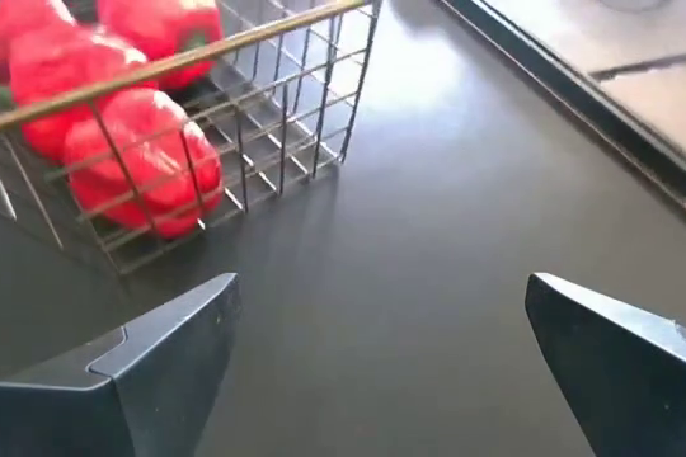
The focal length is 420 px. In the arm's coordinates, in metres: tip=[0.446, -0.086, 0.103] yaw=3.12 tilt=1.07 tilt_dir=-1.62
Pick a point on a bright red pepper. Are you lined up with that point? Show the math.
Bright red pepper: pixel (181, 26)
Spot straight below the gripper: (363, 414)
Error right in the image ≈ -0.129 m
Error up in the image ≈ 0.225 m
Image right, in the arm's axes = (cos(yaw), sin(yaw)) = (cos(3.12), sin(3.12)) = (-1.000, 0.022)
Image up, in the arm's axes = (-sin(yaw), cos(yaw)) = (-0.022, -1.000)
Move = error right × image right + error up × image up = -0.129 × (-1.000, 0.022) + 0.225 × (-0.022, -1.000) = (0.124, -0.228) m
Goal = tip + move = (0.446, -0.086) + (0.124, -0.228) = (0.570, -0.314) m
Length of the move = √(0.124² + (-0.228)²) = 0.260 m
Lined up (within 0.02 m)? 0.260 ≥ 0.02, so no
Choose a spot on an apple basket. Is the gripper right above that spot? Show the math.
Apple basket: pixel (271, 105)
Spot straight below the gripper: (363, 414)
Error right in the image ≈ -0.072 m
Error up in the image ≈ 0.223 m
Image right, in the arm's axes = (cos(yaw), sin(yaw)) = (cos(3.12), sin(3.12)) = (-1.000, 0.022)
Image up, in the arm's axes = (-sin(yaw), cos(yaw)) = (-0.022, -1.000)
Move = error right × image right + error up × image up = -0.072 × (-1.000, 0.022) + 0.223 × (-0.022, -1.000) = (0.067, -0.225) m
Goal = tip + move = (0.446, -0.086) + (0.067, -0.225) = (0.513, -0.311) m
Length of the move = √(0.067² + (-0.225)²) = 0.235 m
Lined up (within 0.02 m)? 0.235 ≥ 0.02, so no
